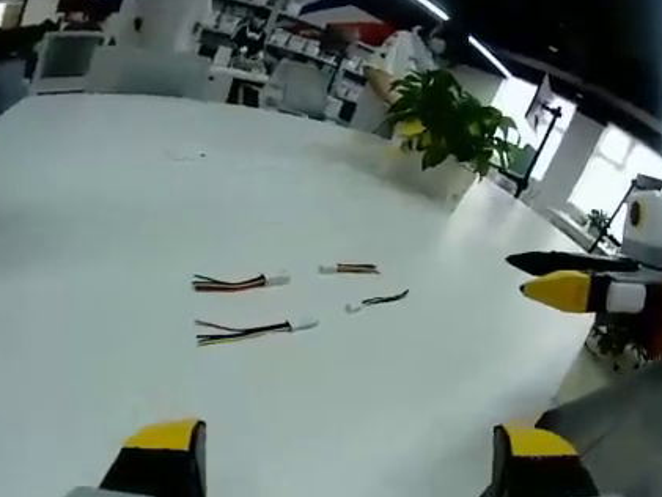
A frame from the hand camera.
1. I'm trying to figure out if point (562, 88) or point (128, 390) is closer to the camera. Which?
point (128, 390)
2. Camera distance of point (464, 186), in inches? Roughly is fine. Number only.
31
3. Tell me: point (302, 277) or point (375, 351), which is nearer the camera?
point (375, 351)
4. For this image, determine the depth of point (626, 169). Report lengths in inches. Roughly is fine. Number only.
140
